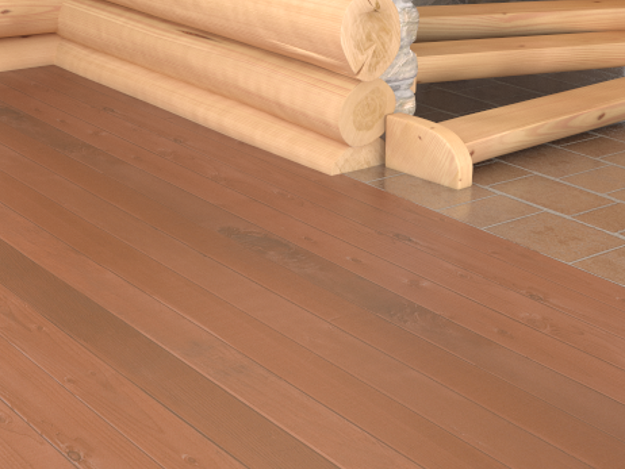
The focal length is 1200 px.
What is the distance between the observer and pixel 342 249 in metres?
5.06

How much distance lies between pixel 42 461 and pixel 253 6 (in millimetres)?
3367

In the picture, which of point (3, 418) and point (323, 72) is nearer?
point (3, 418)

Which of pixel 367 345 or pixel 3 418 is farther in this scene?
pixel 367 345

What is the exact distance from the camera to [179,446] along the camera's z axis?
3540mm

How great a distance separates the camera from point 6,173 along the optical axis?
6021mm

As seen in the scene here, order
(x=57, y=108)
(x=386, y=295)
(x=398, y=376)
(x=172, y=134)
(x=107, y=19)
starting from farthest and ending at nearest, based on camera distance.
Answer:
(x=107, y=19), (x=57, y=108), (x=172, y=134), (x=386, y=295), (x=398, y=376)

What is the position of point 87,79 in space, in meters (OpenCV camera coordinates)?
(-1.44, -0.99, 7.90)

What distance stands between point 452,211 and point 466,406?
1.88 metres

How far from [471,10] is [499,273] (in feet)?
9.29

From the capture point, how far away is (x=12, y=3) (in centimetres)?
801

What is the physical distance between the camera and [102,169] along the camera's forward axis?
20.0 feet

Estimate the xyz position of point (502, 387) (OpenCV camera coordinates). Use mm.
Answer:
(622, 500, 3880)

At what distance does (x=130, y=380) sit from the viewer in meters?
3.94

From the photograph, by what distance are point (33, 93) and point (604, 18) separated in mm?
3512

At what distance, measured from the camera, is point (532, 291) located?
4631 mm

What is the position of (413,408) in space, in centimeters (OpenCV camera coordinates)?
(32, 55, 375)

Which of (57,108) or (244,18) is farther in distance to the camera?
(57,108)

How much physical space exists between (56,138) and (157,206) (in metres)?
1.29

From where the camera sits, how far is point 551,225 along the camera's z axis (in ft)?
17.5

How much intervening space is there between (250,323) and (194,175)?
180 cm

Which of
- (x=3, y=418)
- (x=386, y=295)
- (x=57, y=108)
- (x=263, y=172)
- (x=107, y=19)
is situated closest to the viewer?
(x=3, y=418)

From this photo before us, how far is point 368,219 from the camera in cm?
540
